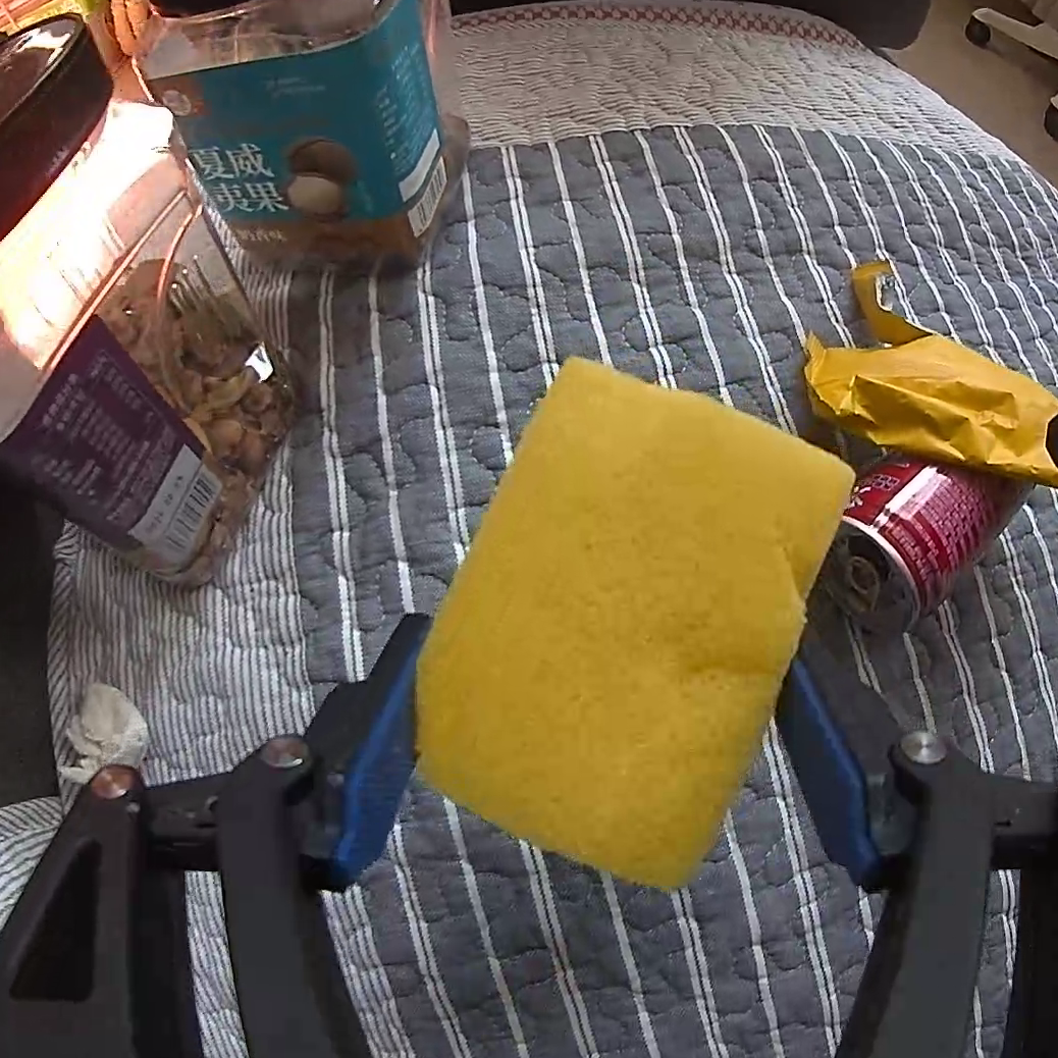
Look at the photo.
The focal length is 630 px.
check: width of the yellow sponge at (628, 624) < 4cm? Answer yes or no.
no

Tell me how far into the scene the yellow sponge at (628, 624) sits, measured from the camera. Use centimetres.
9.5cm

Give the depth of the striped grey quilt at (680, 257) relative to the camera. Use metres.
0.260m

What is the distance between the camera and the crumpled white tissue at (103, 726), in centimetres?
15.4cm

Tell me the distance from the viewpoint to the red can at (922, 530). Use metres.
0.177m

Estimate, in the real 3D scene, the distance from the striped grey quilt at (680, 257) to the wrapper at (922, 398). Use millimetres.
122mm

